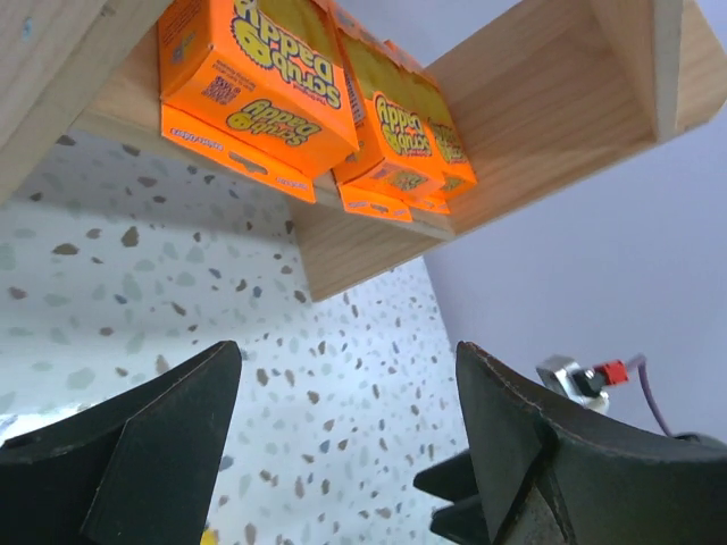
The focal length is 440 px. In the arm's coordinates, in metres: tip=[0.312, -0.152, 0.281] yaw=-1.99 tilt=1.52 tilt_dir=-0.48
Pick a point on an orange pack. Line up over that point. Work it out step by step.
Orange pack: pixel (251, 68)
Spot straight below the gripper: (27, 475)
Gap right in the image ≈ -0.053 m, ignoring height (the point only appears right of the landing spot because of the viewpoint)
Gap up in the image ≈ 0.126 m
Image right, in the arm's axes = (cos(yaw), sin(yaw)) = (cos(-1.99), sin(-1.99)) = (-0.407, -0.913)
Image up, in the arm's axes = (-sin(yaw), cos(yaw)) = (0.913, -0.407)
Move = gap right · image right + gap up · image up = -0.053 · (-0.407, -0.913) + 0.126 · (0.913, -0.407) = (0.137, -0.003) m
Target = tip + move = (0.312, -0.152) + (0.137, -0.003) = (0.449, -0.155) m
Length of the move = √(0.137² + (-0.003)²) = 0.137 m
Lined up to begin with (within 0.02 m)? 0.137 ≥ 0.02, so no
